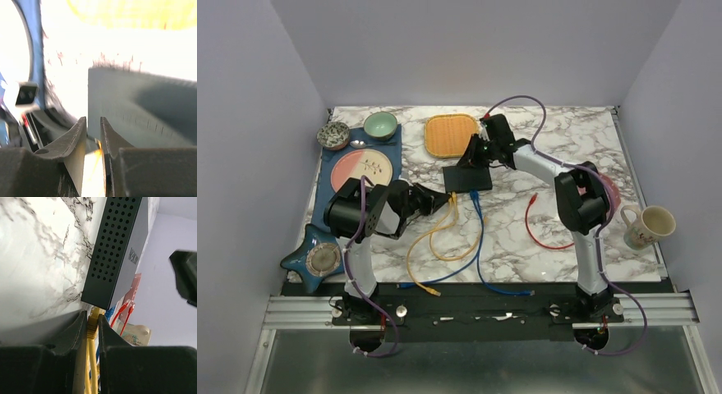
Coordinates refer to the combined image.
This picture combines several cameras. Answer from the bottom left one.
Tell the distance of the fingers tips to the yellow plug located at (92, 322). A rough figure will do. It's 11 millimeters.
